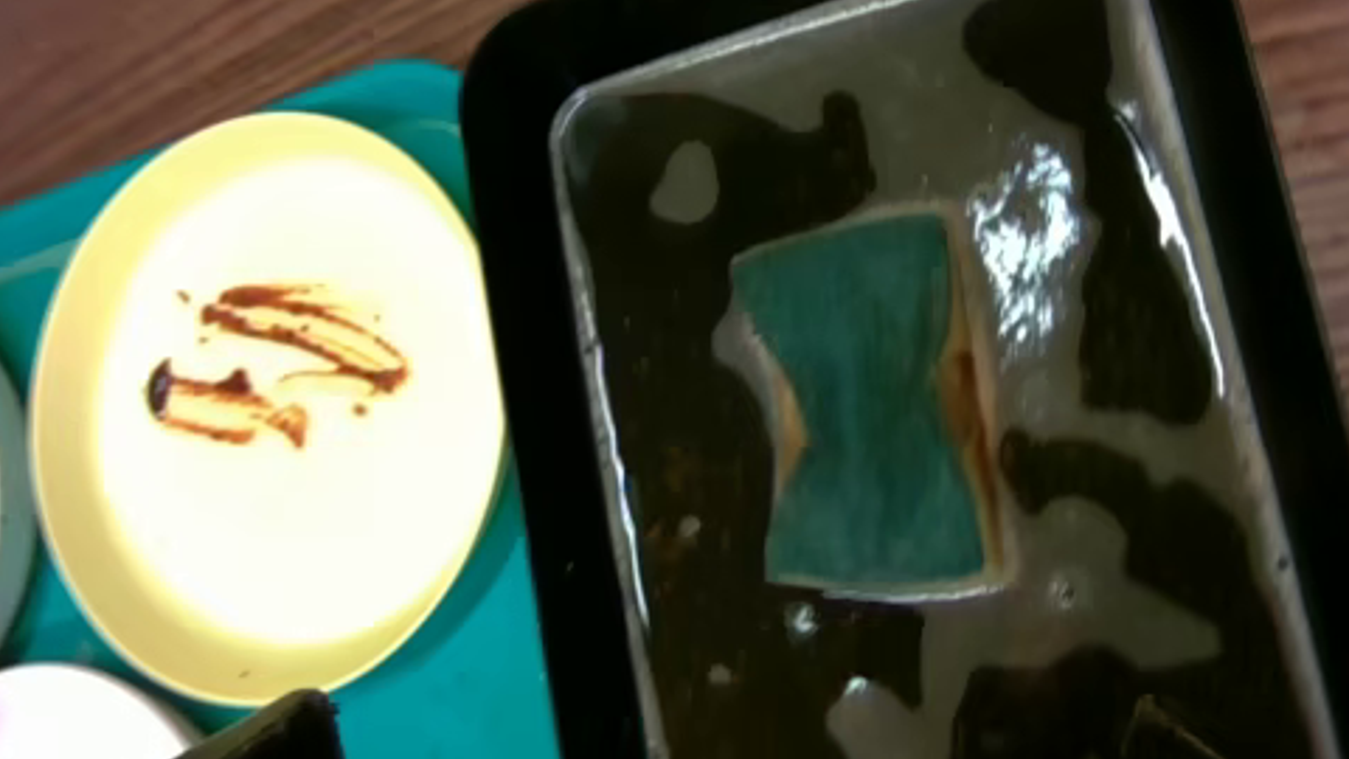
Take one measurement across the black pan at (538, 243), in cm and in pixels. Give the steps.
True span ≈ 19.0 cm
Opposite edges: (526, 508), (1335, 386)
Span in pixels = √((1335 − 526)² + (508 − 386)²) = 818 px
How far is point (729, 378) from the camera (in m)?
0.259
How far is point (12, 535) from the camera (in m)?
0.324
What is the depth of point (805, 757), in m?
0.244
